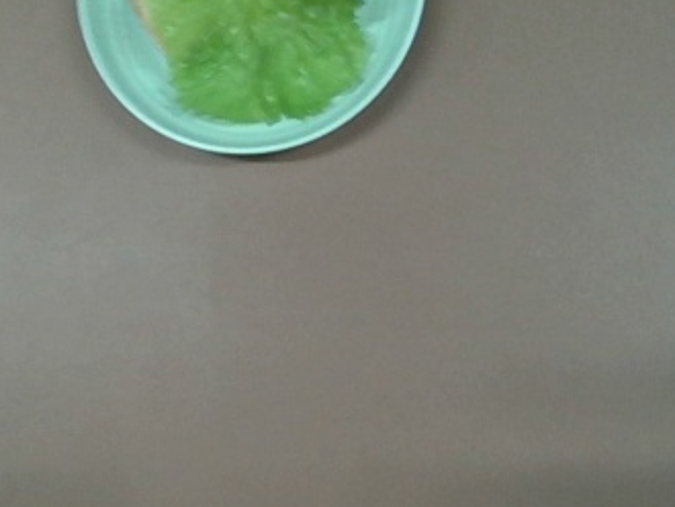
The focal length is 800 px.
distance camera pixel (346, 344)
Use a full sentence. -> The range from the camera to pixel (346, 344) is 46 centimetres.
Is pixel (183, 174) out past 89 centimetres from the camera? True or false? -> False
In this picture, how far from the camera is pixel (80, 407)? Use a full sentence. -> The depth at pixel (80, 407) is 47 centimetres.
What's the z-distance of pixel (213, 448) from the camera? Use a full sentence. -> Judging by eye, pixel (213, 448) is 46 centimetres from the camera.
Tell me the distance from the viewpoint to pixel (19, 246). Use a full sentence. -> From the lens, pixel (19, 246) is about 47 centimetres away.
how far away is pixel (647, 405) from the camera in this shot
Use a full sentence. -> In camera coordinates, pixel (647, 405) has a depth of 46 centimetres.
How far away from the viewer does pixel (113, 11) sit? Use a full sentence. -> The distance between the camera and pixel (113, 11) comes out to 47 centimetres.
